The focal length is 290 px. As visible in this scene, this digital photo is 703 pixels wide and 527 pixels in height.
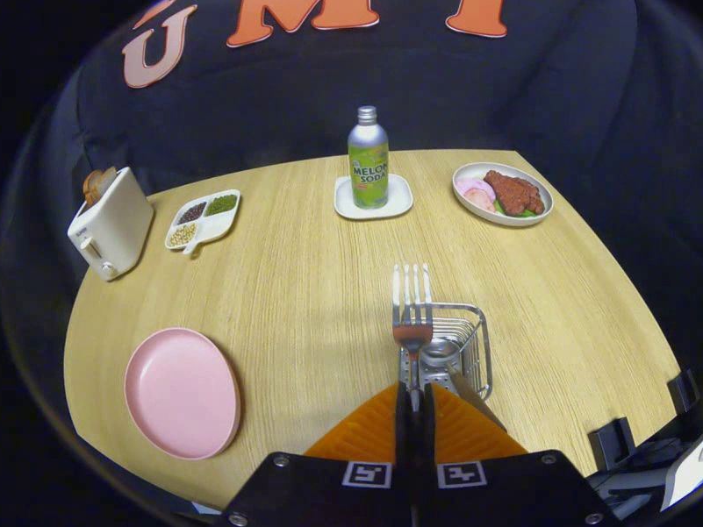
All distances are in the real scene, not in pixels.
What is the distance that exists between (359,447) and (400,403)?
3.7 cm

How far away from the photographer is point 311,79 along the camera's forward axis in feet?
1.80

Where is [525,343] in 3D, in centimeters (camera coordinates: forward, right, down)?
(28.2, 20.0, 11.0)

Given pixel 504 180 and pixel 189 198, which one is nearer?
pixel 504 180

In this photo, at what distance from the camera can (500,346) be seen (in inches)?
11.27

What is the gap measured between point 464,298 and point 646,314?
0.31 metres

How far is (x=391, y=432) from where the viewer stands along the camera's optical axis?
89 mm

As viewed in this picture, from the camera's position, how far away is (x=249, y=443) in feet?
0.82

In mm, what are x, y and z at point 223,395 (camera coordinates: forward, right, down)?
(283, -162, 173)

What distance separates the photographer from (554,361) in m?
0.26

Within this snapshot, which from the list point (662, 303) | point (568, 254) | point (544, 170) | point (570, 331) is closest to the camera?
point (570, 331)

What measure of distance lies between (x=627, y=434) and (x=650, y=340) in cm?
18.3

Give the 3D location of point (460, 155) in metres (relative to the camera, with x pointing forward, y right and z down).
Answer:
(0.634, 0.257, -0.314)

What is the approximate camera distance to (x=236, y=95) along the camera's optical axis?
0.57m

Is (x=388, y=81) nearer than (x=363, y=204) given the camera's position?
No

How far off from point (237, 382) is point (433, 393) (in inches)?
10.89

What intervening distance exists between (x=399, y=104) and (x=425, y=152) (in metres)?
0.16

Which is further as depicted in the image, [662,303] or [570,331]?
[662,303]

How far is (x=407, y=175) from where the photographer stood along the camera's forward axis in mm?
579

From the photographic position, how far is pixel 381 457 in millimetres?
74

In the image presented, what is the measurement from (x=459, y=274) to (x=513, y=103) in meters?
0.62

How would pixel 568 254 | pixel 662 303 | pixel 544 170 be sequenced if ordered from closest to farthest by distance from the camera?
pixel 568 254 → pixel 662 303 → pixel 544 170

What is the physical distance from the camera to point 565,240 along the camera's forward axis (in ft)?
1.27
